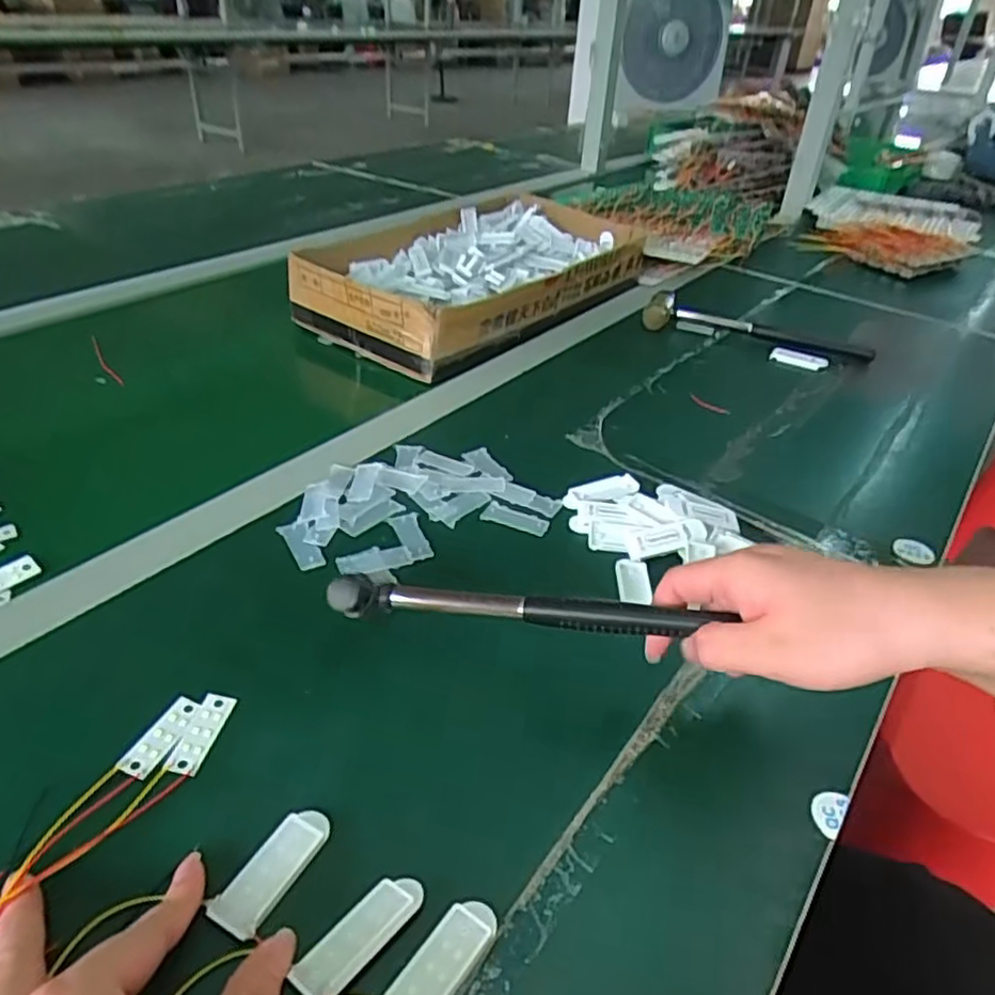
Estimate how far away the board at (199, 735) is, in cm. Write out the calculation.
Opposite edges: (223, 695), (176, 775)
Physical span across the line of sight ≈ 4.7 cm
Apparent span = √((223 - 176)² + (775 - 695)²) = 93 px
Focal length ≈ 720 px
Depth = focal length × physical span / apparent span = 720 × 4.7 / 93 = 36.4 cm
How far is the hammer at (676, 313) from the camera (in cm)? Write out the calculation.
Opposite edges: (642, 315), (872, 350)
Physical span across the line of sight ≈ 26.8 cm
Apparent span = √((872 - 642)² + (350 - 315)²) = 233 px
Depth = focal length × physical span / apparent span = 720 × 26.8 / 233 = 82.8 cm
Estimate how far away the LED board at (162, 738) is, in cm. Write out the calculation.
Opposite edges: (196, 702), (126, 775)
Physical span across the line of sight ≈ 5.1 cm
Apparent span = √((196 - 126)² + (775 - 702)²) = 101 px
Depth = focal length × physical span / apparent span = 720 × 5.1 / 101 = 36.4 cm
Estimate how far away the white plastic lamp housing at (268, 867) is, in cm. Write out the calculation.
Opposite edges: (316, 811), (225, 931)
Physical span across the line of sight ≈ 6.5 cm
Apparent span = √((316 - 225)² + (931 - 811)²) = 151 px
Depth = focal length × physical span / apparent span = 720 × 6.5 / 151 = 31.0 cm
